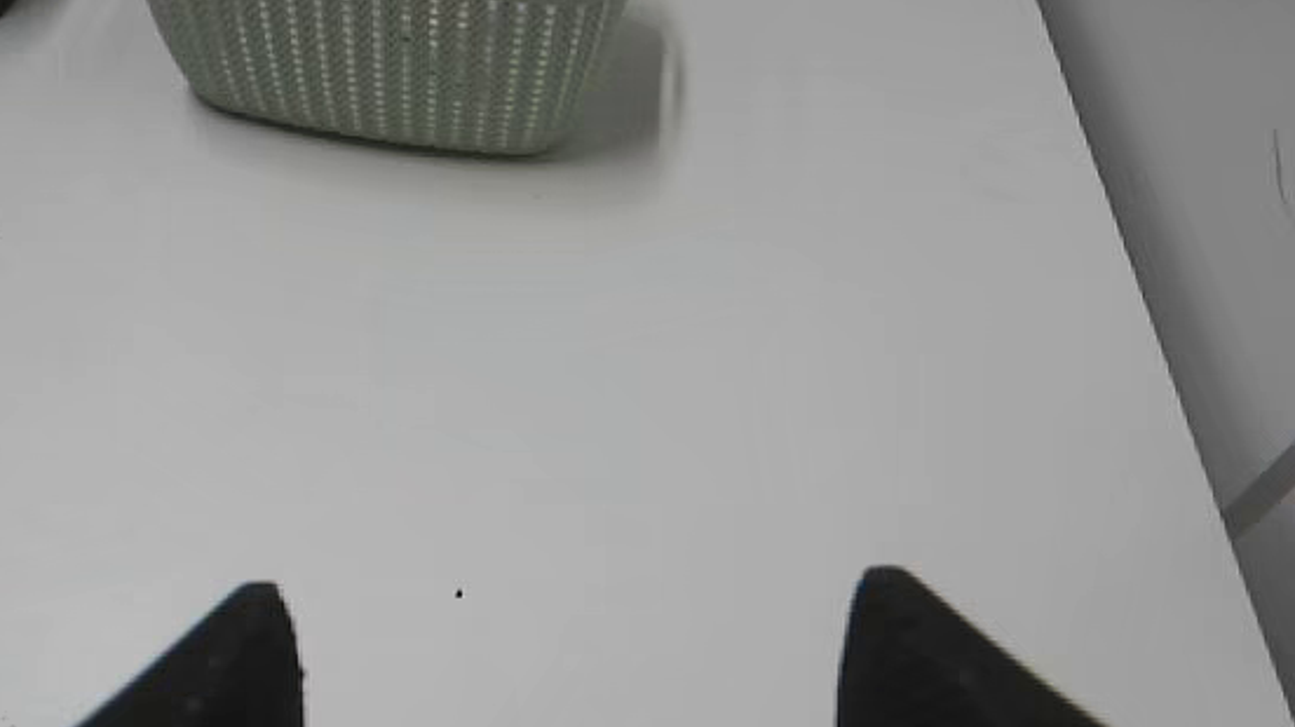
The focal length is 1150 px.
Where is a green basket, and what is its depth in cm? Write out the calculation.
Pixel: (395, 10)
Edges: (160, 30), (615, 30)
Apparent size = 615 - 160 = 455 px
Physical size ≈ 18.1 cm
Distance = focal length × physical size / apparent size = 1150 × 18.1 / 455 = 45.7 cm
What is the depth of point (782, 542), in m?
0.391
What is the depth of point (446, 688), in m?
0.346
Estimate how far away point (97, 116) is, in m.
0.487
